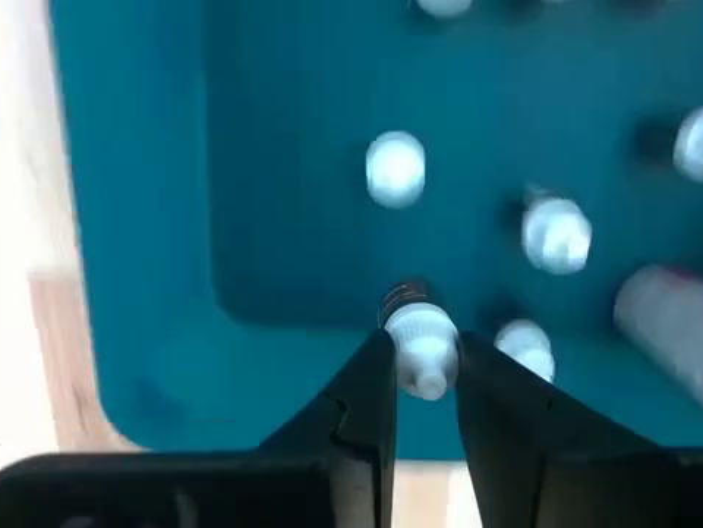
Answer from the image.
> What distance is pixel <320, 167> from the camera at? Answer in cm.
18cm.
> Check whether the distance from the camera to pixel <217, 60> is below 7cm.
No.
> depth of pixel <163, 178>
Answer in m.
0.15m.
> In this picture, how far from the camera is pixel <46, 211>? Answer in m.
0.19m.
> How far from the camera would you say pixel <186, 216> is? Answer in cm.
17cm.
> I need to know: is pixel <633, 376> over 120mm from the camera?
Yes.
